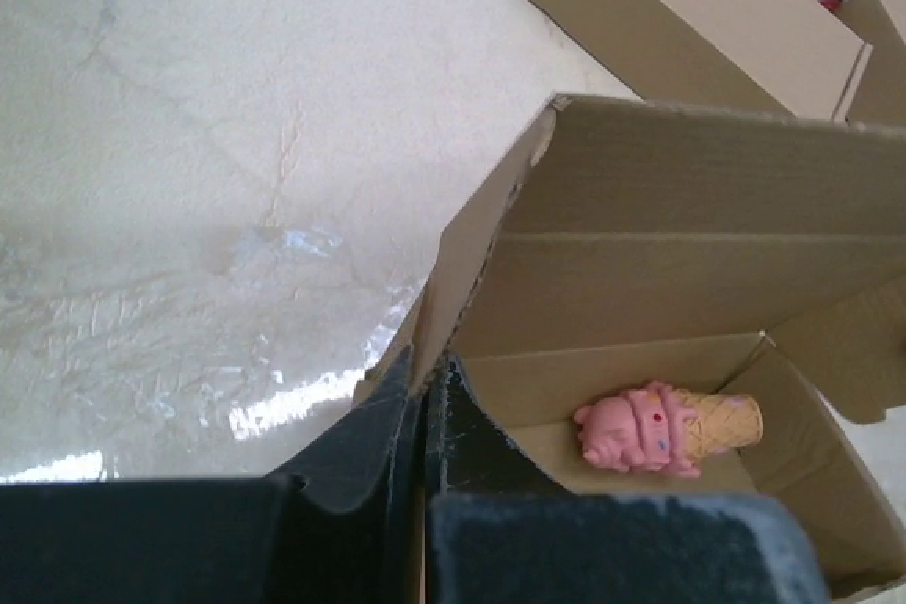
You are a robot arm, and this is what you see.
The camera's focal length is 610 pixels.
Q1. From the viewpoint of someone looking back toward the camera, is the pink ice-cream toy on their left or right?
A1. left

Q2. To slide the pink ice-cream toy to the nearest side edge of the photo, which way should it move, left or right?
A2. right

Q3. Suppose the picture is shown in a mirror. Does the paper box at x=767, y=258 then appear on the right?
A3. no

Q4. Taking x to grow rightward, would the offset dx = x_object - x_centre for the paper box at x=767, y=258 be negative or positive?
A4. positive

